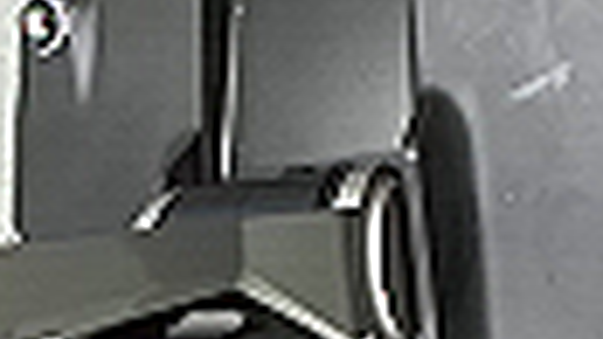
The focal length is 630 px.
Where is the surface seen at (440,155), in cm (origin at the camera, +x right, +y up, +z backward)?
(9.5, 0.9, -41.8)

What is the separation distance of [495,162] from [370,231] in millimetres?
104

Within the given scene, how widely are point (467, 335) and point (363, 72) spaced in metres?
0.226

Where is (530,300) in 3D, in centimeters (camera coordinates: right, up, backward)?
(14.3, -8.3, -37.7)

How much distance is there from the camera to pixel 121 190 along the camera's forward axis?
587 mm

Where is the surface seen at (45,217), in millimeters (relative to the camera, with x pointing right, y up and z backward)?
(-240, -46, -637)

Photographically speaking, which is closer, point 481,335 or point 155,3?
point 481,335

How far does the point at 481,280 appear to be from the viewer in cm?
39.2

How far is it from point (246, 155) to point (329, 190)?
18.9 centimetres

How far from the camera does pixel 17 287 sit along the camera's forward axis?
0.201 metres

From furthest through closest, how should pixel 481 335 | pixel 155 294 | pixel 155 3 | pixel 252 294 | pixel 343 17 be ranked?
pixel 155 3
pixel 343 17
pixel 481 335
pixel 252 294
pixel 155 294

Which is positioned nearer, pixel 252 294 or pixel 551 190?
pixel 252 294

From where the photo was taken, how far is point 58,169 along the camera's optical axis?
2.085 ft

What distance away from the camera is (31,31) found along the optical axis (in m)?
0.640

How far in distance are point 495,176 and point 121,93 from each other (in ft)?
1.193

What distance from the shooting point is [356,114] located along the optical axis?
501 millimetres

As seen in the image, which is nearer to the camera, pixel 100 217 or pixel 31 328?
pixel 31 328

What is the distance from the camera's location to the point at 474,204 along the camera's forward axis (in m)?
0.401

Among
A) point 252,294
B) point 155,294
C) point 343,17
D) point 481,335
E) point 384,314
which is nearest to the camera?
point 155,294

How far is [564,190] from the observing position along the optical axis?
37.6 centimetres

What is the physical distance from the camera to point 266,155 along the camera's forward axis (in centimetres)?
54.5

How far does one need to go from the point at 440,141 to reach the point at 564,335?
149mm

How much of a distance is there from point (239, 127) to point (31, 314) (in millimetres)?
373
